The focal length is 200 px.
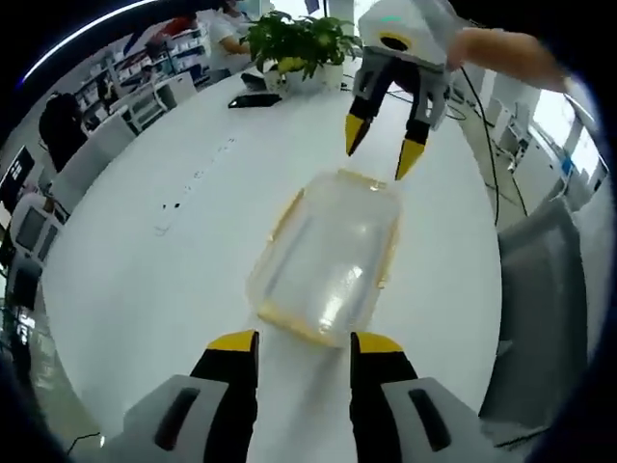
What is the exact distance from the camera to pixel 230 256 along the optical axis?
258 millimetres

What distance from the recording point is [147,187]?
352 millimetres

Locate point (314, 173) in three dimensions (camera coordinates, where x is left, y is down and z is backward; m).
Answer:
(-0.015, -0.112, -0.334)

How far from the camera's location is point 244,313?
21.8 centimetres

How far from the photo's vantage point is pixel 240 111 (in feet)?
1.66

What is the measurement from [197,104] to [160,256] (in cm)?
71.5

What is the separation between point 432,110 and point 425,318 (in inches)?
9.02

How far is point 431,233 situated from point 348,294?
162 mm

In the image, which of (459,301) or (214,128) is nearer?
(459,301)

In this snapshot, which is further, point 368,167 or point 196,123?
point 196,123

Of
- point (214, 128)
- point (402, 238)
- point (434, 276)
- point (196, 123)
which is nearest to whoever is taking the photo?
point (434, 276)

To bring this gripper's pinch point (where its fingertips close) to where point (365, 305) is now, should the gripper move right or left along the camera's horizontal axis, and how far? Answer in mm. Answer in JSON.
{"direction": "right", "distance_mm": 72}

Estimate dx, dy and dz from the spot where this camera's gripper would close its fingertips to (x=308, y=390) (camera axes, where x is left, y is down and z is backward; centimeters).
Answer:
(-0.5, 10.8, -4.8)

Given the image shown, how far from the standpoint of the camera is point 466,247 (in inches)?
9.89

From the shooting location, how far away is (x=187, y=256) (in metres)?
0.26

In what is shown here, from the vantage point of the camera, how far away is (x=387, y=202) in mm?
298

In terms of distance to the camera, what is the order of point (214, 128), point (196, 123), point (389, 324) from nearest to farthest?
point (389, 324) < point (214, 128) < point (196, 123)

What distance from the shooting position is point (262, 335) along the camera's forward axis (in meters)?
0.20

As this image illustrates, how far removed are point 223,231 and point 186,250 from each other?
0.06 m

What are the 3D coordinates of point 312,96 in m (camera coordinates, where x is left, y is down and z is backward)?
(-0.022, -0.457, -0.539)

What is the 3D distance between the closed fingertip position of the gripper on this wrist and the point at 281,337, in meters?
0.10

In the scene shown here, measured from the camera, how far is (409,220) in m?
0.28

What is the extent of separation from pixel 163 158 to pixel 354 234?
0.50 metres

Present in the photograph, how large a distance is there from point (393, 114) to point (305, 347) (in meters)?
0.62

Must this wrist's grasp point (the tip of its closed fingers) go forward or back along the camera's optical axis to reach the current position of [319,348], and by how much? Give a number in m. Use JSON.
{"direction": "forward", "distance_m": 0.072}

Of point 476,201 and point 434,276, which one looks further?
point 476,201

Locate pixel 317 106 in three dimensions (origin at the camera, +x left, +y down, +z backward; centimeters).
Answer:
(-3.4, -37.7, -49.1)
